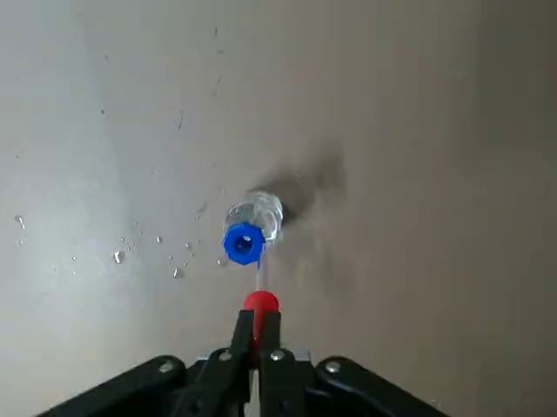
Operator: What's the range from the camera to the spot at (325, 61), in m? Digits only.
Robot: 0.343
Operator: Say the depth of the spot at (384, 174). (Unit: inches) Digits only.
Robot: 14.6
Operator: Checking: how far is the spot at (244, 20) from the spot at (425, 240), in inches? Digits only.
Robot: 12.1
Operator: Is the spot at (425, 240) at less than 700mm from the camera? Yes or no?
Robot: yes
